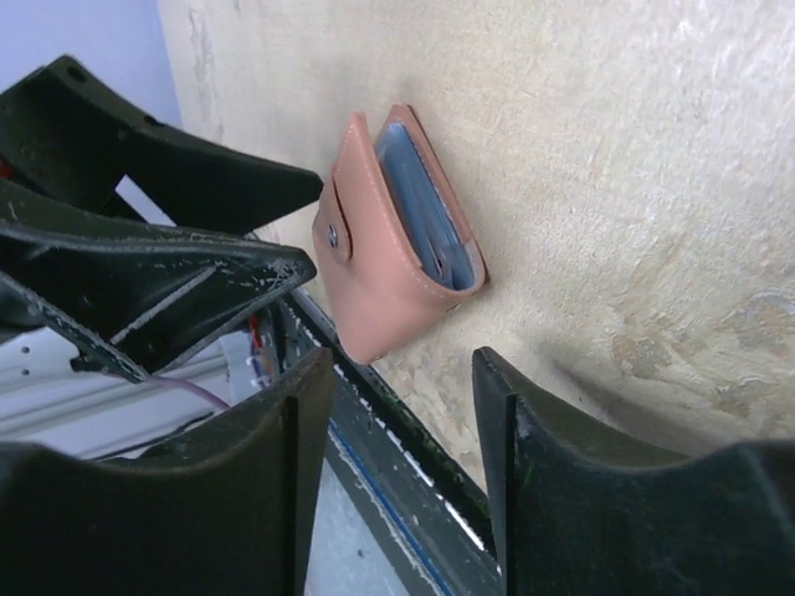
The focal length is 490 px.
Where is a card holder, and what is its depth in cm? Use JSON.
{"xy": [395, 247], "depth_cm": 15.4}
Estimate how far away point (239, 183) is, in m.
0.223
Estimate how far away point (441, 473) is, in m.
0.241
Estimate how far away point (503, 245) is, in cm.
15.3
